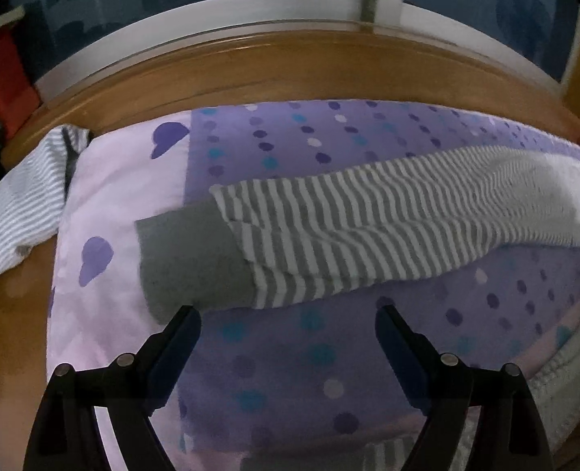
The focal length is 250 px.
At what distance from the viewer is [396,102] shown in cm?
24.1

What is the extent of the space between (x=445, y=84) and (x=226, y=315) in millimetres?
348

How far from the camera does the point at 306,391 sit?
0.108 m

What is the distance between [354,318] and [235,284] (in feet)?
0.219

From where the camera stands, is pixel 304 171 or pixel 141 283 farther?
pixel 304 171

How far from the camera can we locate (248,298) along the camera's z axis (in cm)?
12.9

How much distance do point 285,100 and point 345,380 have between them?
0.816 feet

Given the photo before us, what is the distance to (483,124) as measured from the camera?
0.787ft

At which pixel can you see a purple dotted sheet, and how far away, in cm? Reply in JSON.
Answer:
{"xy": [308, 137], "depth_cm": 20.3}

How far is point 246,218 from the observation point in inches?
6.00

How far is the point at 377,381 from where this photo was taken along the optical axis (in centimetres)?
10.9

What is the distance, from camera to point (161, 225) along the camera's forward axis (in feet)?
0.483

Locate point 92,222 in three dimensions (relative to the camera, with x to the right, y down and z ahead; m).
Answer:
(-0.165, -0.011, 0.160)

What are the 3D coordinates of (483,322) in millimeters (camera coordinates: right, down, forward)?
(127, 56, 120)

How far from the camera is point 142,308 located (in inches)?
5.14

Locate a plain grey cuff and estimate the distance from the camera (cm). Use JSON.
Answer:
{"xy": [191, 263], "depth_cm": 13.1}

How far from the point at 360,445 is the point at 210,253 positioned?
0.439ft

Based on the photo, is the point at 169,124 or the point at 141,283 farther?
the point at 169,124

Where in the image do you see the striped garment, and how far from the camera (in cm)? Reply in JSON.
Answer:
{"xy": [370, 235], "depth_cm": 15.2}

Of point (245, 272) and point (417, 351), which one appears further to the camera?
point (245, 272)
